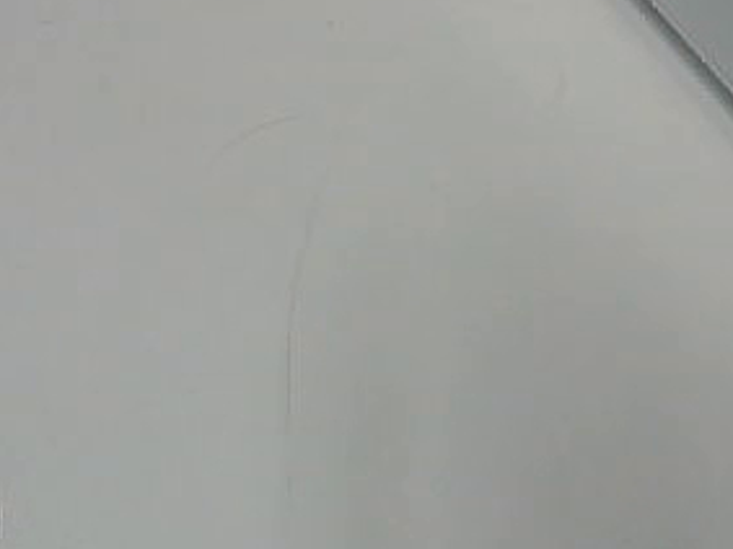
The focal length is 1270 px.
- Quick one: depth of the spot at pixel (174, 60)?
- 49.3 centimeters
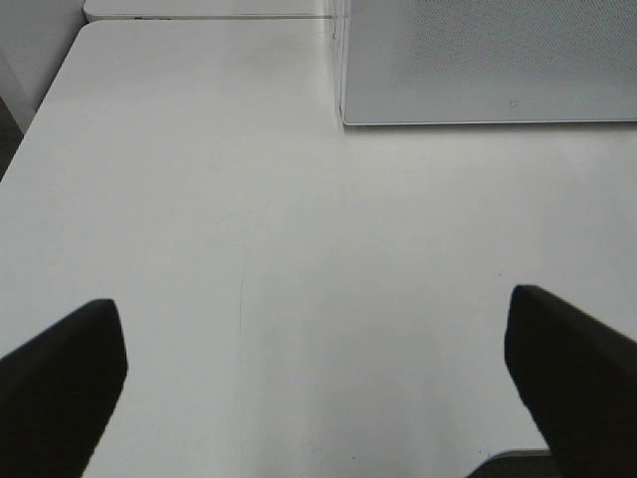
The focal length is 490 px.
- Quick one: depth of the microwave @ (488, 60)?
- 47.9 centimeters
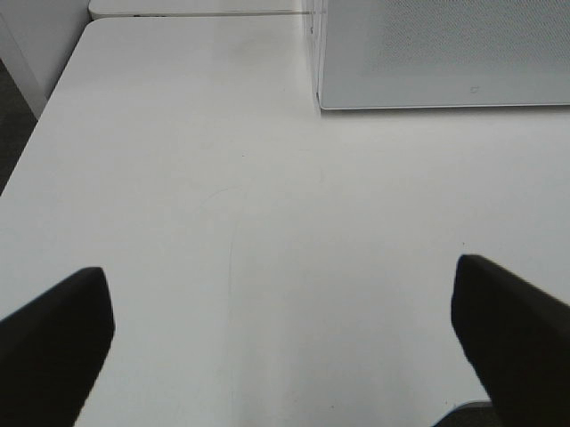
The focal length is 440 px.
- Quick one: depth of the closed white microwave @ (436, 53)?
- 47.7 centimeters
